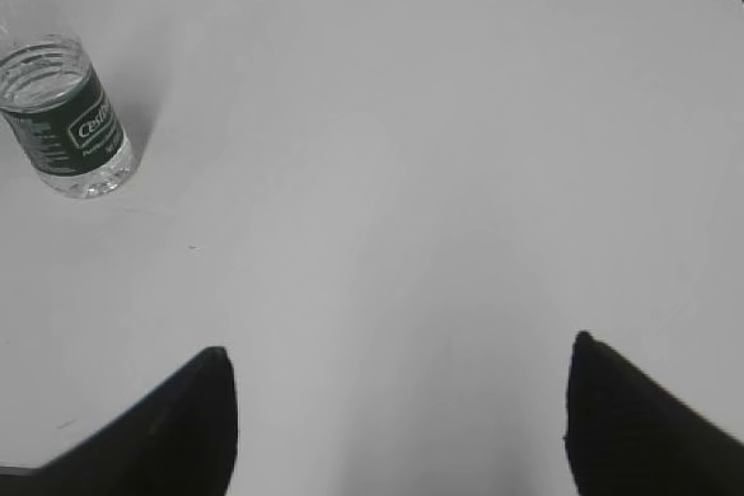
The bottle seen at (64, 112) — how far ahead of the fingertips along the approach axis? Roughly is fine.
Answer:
roughly 26cm
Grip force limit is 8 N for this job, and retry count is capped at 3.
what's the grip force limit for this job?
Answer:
The grip force limit is 8 N.
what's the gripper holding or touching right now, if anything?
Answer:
Nothing, the jaws are empty
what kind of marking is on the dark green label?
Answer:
White lettering
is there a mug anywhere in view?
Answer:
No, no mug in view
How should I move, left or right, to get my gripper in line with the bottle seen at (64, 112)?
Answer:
left
